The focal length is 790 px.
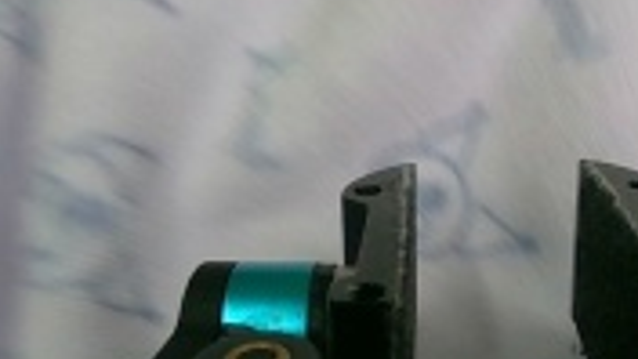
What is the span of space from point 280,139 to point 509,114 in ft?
0.142

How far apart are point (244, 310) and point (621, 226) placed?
0.144 feet

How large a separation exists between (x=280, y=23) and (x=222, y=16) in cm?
1.3

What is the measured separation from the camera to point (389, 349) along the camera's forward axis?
0.240 feet

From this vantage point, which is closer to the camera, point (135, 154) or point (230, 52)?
point (135, 154)

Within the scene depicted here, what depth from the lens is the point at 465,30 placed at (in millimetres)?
159

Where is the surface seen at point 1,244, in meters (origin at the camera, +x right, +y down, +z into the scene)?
(-0.058, 0.012, 0.155)

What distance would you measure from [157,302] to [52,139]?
45 millimetres

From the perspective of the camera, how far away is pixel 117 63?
0.536 ft

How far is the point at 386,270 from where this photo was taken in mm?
78

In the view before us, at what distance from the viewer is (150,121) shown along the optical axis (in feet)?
0.491

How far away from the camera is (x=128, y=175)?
0.461 ft

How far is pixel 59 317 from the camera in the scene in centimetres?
13.3

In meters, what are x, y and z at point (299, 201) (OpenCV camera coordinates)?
(-0.003, 0.004, 0.134)

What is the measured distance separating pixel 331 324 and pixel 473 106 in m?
0.086

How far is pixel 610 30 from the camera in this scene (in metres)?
0.151

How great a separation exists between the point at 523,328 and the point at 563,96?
2.04 inches

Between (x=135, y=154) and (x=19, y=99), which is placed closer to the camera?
(x=135, y=154)

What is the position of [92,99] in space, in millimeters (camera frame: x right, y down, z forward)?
(-42, -15, 157)

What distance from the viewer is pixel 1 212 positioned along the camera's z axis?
158 mm

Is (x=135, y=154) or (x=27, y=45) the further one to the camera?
(x=27, y=45)
